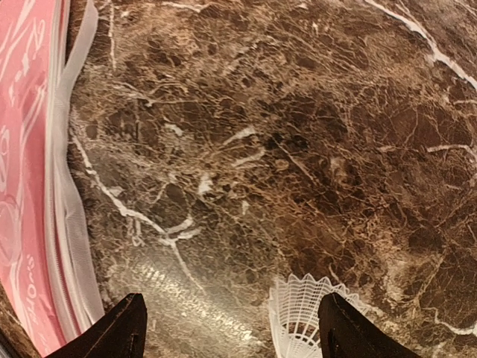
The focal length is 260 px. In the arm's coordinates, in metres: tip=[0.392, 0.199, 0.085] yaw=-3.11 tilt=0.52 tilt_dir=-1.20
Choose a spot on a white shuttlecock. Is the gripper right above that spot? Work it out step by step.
White shuttlecock: at (295, 298)
Where the gripper would land: (253, 262)
Gap right in the image ≈ 0.029 m
Gap up in the image ≈ -0.027 m
Image right, in the arm's axes = (cos(yaw), sin(yaw)) = (cos(-3.11), sin(-3.11)) = (-1.000, -0.032)
Image up, in the arm's axes = (-sin(yaw), cos(yaw)) = (0.032, -1.000)
Move = gap right · image right + gap up · image up = 0.029 · (-1.000, -0.032) + (-0.027) · (0.032, -1.000) = (-0.030, 0.026) m
Goal = tip + move = (0.392, 0.199) + (-0.030, 0.026) = (0.362, 0.225) m
Length of the move = √((-0.030)² + 0.026²) = 0.040 m
Lined up (within 0.02 m)? 0.040 ≥ 0.02, so no
